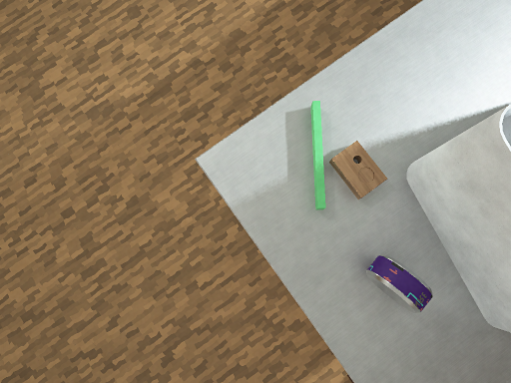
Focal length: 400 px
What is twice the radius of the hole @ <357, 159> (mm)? 12 mm
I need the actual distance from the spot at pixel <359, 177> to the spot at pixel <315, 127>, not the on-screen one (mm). 98 mm
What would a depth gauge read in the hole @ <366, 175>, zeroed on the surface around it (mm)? 3 mm
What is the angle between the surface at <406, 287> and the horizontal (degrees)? 2°
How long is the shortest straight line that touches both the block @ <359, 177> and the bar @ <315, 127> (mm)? 12 mm
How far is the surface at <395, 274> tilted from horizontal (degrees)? 29°
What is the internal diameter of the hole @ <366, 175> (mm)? 24 mm
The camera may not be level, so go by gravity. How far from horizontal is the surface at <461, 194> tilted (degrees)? 90°
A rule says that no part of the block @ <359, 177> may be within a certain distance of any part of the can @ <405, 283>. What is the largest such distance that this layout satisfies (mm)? 85 mm
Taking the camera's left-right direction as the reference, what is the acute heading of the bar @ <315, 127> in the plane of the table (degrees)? 89°
